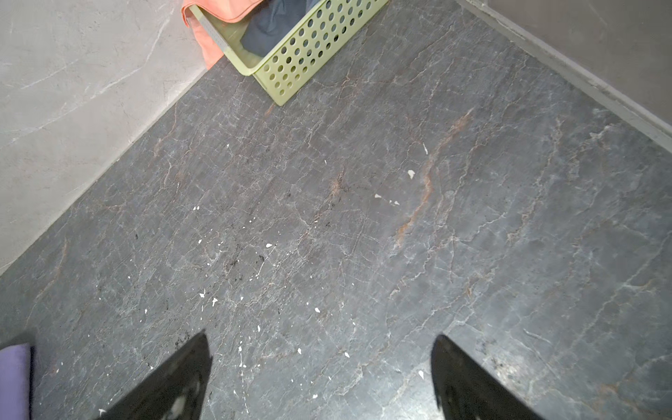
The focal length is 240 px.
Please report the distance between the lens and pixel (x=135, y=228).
0.419 metres
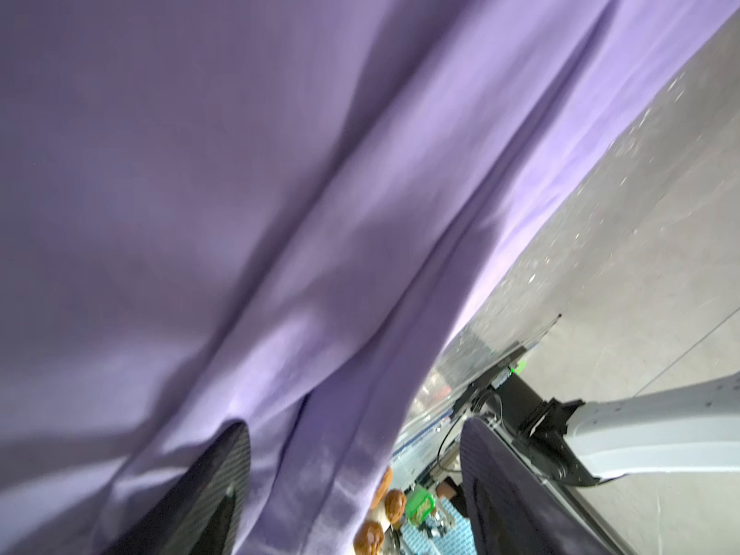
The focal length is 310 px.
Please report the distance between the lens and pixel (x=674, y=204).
0.583 metres
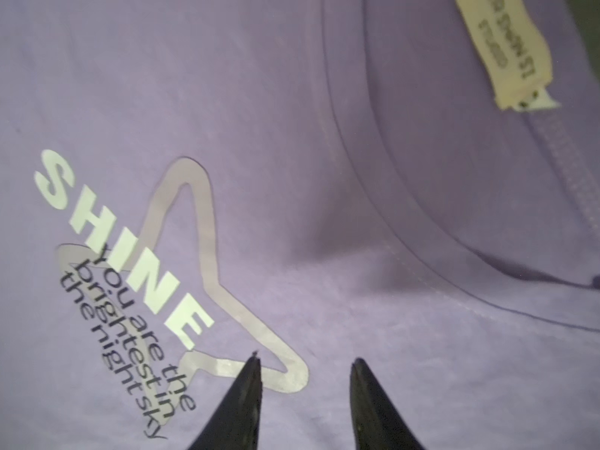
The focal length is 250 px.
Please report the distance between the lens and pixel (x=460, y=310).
0.107 metres
